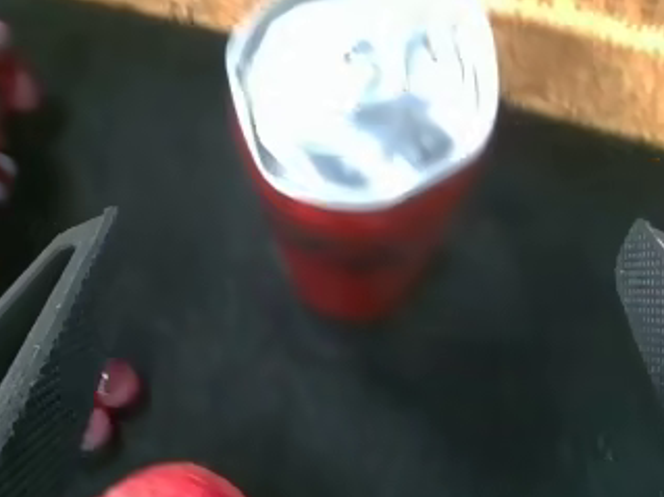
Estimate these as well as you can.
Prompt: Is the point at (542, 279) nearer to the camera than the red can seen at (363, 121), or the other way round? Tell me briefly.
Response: It's the red can seen at (363, 121).

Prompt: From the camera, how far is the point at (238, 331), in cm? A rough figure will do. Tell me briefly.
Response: Estimated at 27 cm.

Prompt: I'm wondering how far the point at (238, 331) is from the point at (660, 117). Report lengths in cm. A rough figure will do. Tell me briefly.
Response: Estimated: 18 cm.

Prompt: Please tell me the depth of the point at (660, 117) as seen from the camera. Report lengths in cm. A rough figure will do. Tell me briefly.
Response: The point at (660, 117) sits about 26 cm away.

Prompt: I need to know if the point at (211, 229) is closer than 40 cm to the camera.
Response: Yep.

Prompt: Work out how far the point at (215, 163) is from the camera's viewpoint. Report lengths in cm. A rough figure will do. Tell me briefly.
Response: 28 cm from the camera.

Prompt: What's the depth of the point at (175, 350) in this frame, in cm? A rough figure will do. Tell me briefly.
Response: That's 27 cm.

